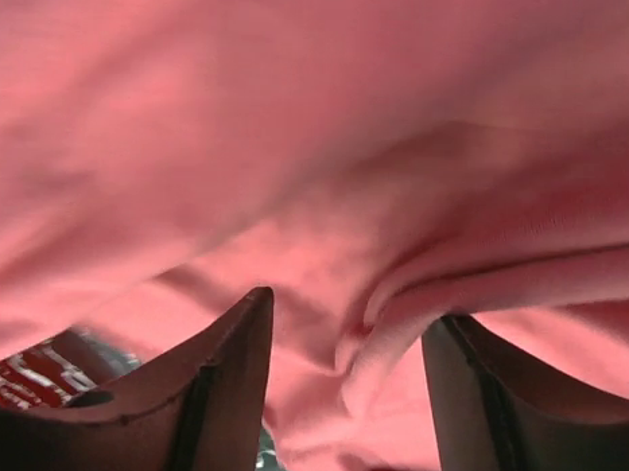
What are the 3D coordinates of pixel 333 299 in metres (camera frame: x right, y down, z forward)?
(0.006, 0.021, 0.176)

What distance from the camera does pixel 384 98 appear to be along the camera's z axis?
120mm

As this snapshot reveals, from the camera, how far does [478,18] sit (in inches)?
3.99

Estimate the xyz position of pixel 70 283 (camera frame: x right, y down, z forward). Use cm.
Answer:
(-8.5, 1.7, 18.9)

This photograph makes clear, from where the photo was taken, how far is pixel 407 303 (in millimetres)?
145

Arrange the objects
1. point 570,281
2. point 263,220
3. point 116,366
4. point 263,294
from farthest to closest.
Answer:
1. point 116,366
2. point 263,220
3. point 263,294
4. point 570,281

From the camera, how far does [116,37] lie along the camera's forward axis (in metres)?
0.137

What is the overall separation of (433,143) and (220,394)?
0.077m

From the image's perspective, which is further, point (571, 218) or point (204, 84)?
point (204, 84)

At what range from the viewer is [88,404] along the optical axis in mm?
73

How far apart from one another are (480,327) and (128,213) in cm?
11.6

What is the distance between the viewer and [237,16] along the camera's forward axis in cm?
12.4

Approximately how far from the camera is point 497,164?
0.125m

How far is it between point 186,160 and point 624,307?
127 millimetres

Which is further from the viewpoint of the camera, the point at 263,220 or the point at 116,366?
the point at 116,366

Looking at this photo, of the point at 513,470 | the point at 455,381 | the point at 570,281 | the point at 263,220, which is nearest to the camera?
the point at 513,470

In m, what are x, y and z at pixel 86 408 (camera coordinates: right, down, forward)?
(-0.030, 0.023, 0.071)

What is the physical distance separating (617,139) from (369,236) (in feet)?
0.226

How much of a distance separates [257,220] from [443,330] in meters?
0.074

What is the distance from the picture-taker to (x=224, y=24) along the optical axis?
0.414ft

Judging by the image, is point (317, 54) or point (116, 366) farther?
point (116, 366)

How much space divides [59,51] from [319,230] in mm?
85

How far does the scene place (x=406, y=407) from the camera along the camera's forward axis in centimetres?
20.4
